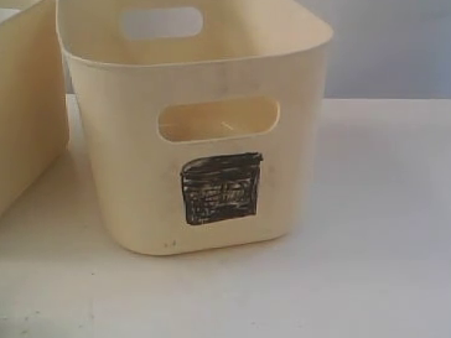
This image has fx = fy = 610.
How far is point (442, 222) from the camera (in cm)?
48.3
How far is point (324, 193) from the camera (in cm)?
52.8
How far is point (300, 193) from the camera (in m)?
0.450
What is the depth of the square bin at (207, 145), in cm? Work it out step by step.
True size ~ 15.3 cm
Edges: (82, 119), (315, 119)
Apparent size = 315 - 82 = 233 px
Distance = focal length * true size / apparent size = 610 * 15.3 / 233 = 40.1 cm
